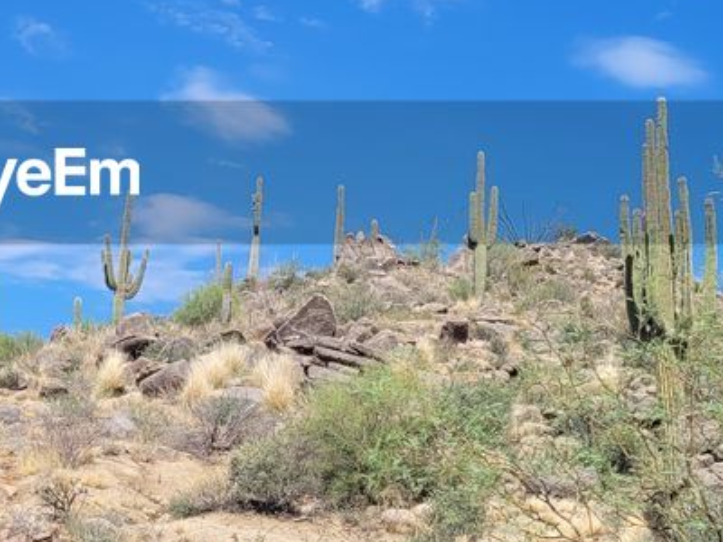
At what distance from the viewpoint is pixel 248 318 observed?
92.3 ft

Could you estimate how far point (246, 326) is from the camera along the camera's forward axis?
26800 mm

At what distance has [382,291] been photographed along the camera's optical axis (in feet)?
96.7

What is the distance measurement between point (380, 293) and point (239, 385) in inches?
385

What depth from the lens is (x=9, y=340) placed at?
3034 cm

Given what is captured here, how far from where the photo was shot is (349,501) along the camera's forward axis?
14673 mm

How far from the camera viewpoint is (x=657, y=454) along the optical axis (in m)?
5.85

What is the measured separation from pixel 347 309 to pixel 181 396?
23.7 ft

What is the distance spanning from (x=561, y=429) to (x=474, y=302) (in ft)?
68.3

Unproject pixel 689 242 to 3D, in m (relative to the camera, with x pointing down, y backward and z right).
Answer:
(-0.36, -17.12, 3.87)

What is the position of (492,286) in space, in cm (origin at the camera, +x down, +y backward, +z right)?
(29, -2926, 264)

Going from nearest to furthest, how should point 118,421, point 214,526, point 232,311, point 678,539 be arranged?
point 678,539 → point 214,526 → point 118,421 → point 232,311

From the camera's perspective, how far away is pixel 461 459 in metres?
6.21

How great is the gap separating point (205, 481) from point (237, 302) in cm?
1505

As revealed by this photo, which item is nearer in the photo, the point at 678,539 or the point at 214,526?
the point at 678,539

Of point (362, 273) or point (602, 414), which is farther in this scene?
point (362, 273)

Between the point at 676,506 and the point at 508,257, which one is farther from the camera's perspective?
the point at 508,257

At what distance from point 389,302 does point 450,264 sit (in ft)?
18.9

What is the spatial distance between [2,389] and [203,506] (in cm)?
1057

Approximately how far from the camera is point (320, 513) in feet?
47.7

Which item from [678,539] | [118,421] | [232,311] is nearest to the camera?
[678,539]

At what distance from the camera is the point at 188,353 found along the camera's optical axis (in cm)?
2375

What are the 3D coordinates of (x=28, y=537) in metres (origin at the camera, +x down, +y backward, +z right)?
(2.47, -13.03, -3.11)
